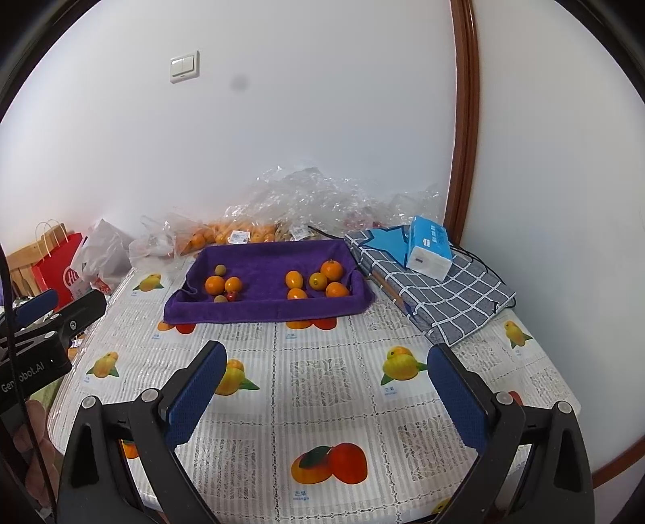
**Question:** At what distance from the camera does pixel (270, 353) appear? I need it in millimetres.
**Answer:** 345 mm.

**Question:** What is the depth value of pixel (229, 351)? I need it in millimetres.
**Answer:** 343 mm.

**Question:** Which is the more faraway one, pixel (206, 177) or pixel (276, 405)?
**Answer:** Pixel (206, 177).

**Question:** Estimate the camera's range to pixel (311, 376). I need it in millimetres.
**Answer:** 314 mm.

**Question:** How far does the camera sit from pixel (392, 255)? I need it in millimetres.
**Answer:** 514 mm.

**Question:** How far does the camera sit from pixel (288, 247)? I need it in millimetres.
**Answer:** 555 mm.

